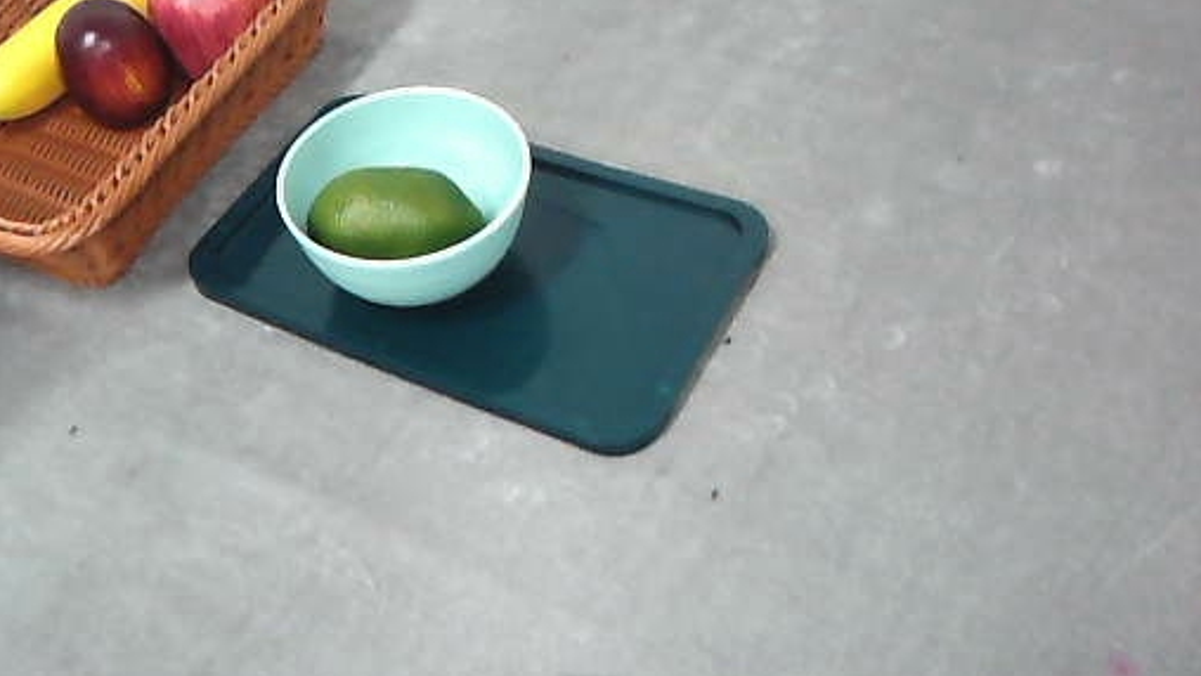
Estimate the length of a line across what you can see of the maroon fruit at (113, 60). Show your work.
Real size ≈ 5.9 cm
Endpoints: (75, 99), (150, 24)
Size in the image = √((150 − 75)² + (99 − 24)²) = 106 px
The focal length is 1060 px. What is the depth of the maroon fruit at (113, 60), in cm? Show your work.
Depth = focal length × real size / size in the image = 1060 × 5.9 / 106 = 59.0 cm
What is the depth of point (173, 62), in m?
0.614
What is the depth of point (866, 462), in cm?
45.2
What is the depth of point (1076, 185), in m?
0.526
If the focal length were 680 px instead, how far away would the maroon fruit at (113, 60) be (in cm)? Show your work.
Depth = focal length × real size / size in the image = 680 × 5.9 / 106 = 37.8 cm
